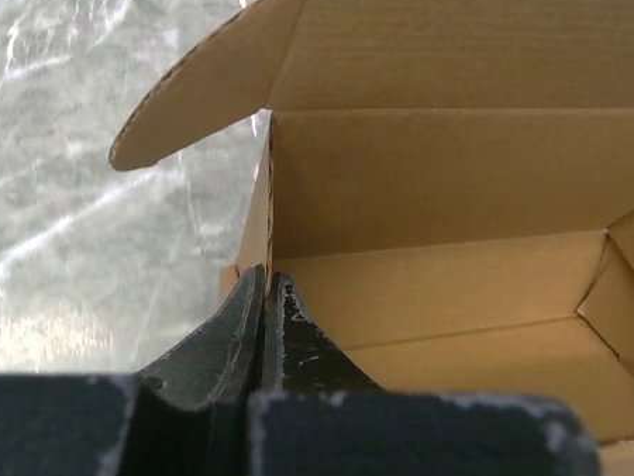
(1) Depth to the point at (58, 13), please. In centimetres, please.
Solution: 25 cm
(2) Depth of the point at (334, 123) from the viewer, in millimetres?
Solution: 143 mm
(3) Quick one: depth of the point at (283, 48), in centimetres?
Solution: 11 cm
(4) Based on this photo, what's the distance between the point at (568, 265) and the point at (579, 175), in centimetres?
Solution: 7 cm
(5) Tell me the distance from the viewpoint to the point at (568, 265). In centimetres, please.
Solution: 25 cm
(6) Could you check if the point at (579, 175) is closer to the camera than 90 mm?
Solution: no
